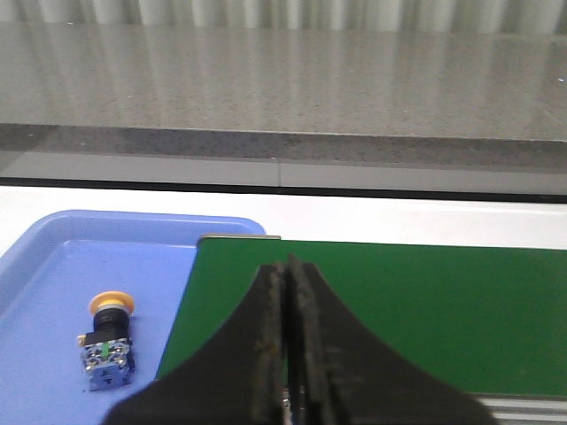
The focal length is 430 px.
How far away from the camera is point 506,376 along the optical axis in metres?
0.285

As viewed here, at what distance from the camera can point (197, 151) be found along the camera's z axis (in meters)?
0.581

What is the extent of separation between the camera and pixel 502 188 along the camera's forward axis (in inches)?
23.56

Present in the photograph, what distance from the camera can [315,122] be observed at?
0.581 metres

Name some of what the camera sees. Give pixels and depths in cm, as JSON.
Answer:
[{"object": "blue tray", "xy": [53, 266], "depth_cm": 47.0}, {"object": "button", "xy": [107, 343], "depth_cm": 35.0}, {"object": "green belt", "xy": [381, 310], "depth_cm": 33.6}]

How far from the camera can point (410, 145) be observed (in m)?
0.557

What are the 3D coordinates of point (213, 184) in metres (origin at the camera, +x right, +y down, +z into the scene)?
(-0.101, -0.012, 0.616)

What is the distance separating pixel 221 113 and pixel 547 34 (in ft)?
2.794

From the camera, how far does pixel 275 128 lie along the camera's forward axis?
0.563 meters

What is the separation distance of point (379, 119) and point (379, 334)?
0.351 meters

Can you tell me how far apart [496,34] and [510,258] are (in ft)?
2.685

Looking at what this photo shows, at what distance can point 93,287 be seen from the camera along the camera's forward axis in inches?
17.54

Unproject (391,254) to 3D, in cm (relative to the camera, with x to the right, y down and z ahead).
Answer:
(9.6, 5.6, 39.1)

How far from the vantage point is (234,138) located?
1.850ft

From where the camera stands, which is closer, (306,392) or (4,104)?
(306,392)

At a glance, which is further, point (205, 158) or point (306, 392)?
point (205, 158)

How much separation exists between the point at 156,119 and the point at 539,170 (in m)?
0.511

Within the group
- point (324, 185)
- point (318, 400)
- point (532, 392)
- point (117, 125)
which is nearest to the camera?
point (318, 400)
